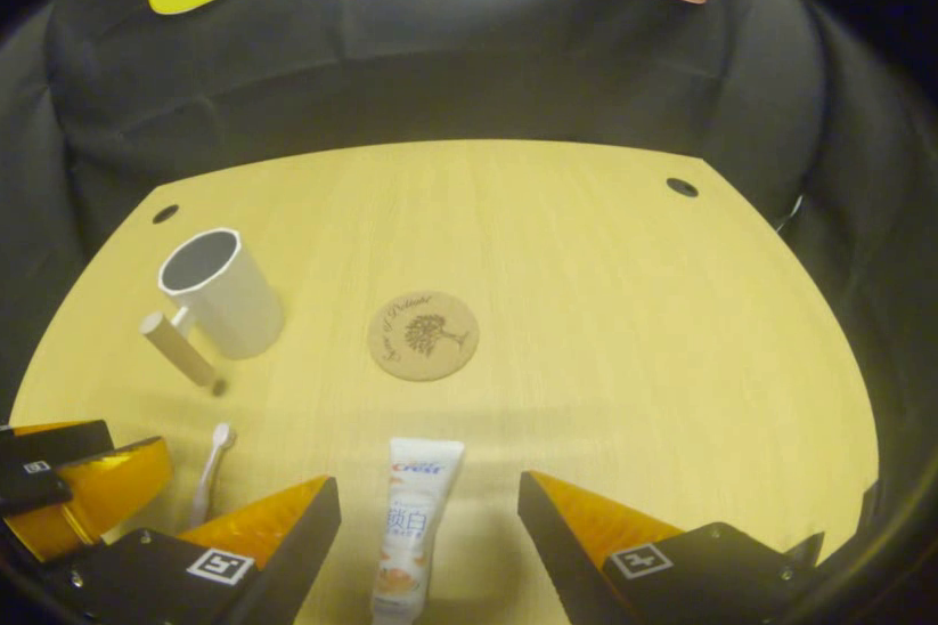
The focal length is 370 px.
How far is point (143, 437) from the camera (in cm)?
23.8
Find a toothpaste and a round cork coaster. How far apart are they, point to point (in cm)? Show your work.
Toothpaste: at (422, 459), depth ~ 20.7 cm
Round cork coaster: at (422, 327), depth ~ 30.3 cm
Difference in the image plane ~ 8.7 cm
Depth difference = 30.3 - 20.7 = 9.6 cm
Straight-line distance = sqrt(difference in the image plane**2 + depth difference**2) = sqrt(8.7**2 + 9.6**2) = 13.0 cm
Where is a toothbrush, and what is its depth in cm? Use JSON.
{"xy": [225, 433], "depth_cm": 23.1}
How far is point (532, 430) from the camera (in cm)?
23.9
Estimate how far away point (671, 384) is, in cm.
24.8
